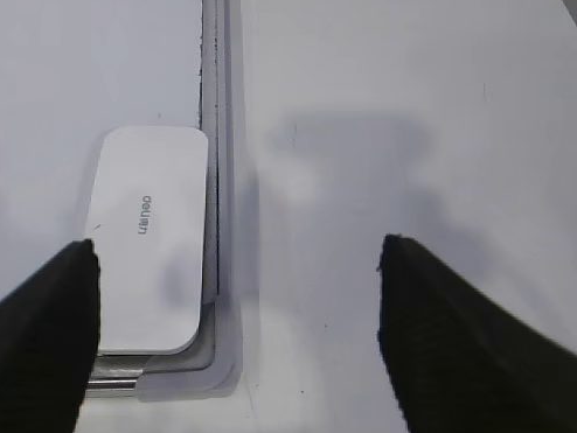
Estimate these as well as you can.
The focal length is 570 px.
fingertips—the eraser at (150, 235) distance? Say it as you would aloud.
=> Seventeen centimetres
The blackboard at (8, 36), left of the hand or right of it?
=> Left
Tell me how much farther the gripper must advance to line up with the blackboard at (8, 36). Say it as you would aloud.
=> Thirty-three centimetres
